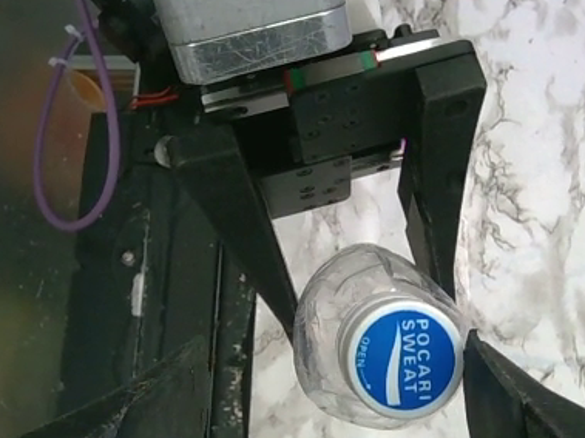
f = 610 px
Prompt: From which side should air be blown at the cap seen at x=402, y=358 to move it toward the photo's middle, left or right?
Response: Right.

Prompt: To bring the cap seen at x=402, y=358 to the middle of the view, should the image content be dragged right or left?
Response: Left.

